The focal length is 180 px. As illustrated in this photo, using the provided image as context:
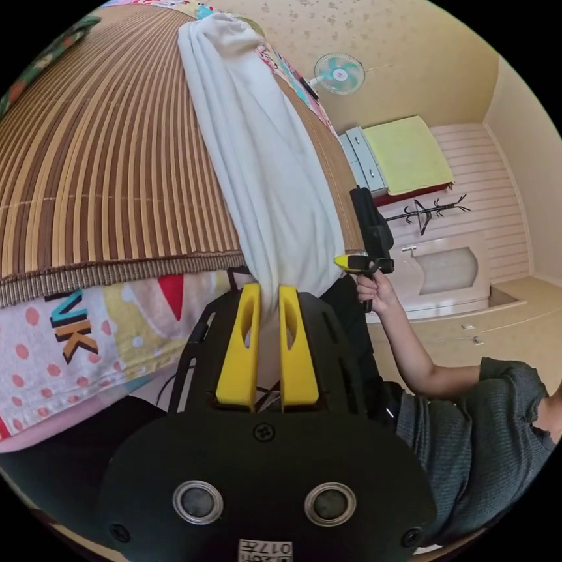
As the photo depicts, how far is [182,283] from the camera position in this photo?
14.4 cm

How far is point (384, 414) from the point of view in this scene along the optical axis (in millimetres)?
299

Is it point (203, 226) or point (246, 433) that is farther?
point (203, 226)

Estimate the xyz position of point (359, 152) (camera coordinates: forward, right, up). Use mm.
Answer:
(1890, 1002, 1622)

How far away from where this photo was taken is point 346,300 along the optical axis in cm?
58.4

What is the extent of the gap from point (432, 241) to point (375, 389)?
8.384ft

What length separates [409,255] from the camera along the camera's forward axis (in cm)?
222.9

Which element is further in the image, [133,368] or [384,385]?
[384,385]

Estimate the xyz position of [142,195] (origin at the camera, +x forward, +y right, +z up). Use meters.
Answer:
(0.113, -0.110, 0.070)

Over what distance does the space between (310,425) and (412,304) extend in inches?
117.93

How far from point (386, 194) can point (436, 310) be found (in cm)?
177.7

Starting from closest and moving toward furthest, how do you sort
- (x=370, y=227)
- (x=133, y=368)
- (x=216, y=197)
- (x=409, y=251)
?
(x=133, y=368) < (x=216, y=197) < (x=370, y=227) < (x=409, y=251)

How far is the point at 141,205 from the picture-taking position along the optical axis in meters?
0.112

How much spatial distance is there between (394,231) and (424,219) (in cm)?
47.2

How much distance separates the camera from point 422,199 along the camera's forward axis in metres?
1.918

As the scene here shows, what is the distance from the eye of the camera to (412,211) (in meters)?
2.012

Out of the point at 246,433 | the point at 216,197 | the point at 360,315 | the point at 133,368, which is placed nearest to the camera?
the point at 246,433

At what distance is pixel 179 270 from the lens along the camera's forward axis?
0.137m

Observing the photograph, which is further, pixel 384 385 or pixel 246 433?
pixel 384 385

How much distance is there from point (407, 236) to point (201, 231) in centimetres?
279.0

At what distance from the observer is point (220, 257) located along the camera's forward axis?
17.4 cm

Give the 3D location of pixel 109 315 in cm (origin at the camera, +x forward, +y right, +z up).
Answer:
(9.4, -12.3, -2.3)

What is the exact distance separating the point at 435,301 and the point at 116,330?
3.136 m
